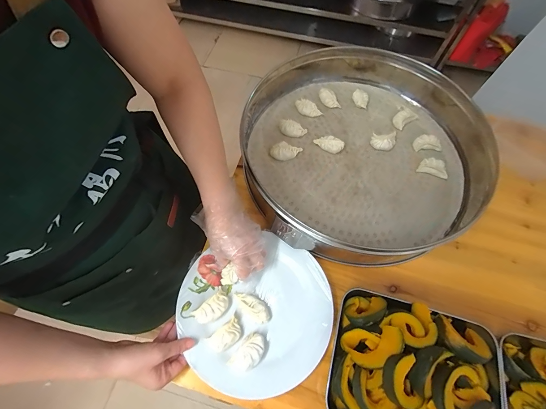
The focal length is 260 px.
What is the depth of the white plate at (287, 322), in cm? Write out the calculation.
Edge pixels: (264, 231), (264, 399)
Physical size: about 29.5 cm
Apparent size = 399 - 231 = 168 px
Distance from the camera = focal length * physical size / apparent size = 260 * 29.5 / 168 = 45.7 cm
